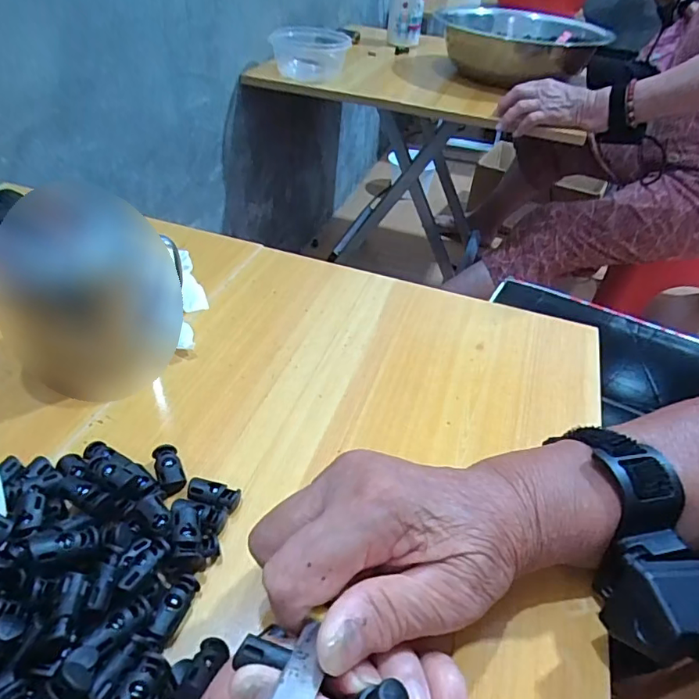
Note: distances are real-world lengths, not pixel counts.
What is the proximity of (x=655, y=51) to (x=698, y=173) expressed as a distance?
0.842 meters

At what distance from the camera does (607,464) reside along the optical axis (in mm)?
244

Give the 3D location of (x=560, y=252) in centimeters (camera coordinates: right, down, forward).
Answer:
(38.1, -17.5, 92.9)

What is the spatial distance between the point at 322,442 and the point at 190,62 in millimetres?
687

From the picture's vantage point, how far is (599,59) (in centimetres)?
140.1

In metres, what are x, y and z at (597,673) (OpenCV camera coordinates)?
(0.109, 0.142, 0.227)

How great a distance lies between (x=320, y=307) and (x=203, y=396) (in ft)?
0.394

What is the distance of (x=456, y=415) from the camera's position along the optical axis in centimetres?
33.5

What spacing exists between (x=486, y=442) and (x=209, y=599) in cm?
17.9

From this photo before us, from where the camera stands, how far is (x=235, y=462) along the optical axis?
29.8 centimetres

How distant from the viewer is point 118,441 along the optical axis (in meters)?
0.300

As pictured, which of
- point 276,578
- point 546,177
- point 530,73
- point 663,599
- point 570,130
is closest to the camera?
point 276,578

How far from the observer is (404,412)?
0.335 meters

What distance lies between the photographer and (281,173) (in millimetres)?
1153

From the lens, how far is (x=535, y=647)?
232mm

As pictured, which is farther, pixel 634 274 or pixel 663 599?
pixel 634 274

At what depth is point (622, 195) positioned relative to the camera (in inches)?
36.28

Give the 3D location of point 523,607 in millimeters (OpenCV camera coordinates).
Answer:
(82, 122, 244)

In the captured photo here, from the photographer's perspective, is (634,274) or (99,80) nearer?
(99,80)

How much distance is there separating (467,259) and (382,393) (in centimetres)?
111.5

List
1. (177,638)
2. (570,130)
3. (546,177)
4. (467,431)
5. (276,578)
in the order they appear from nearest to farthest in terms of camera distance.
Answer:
1. (276,578)
2. (177,638)
3. (467,431)
4. (570,130)
5. (546,177)

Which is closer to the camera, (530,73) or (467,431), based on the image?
(467,431)

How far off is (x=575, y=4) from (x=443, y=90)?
40.54 inches
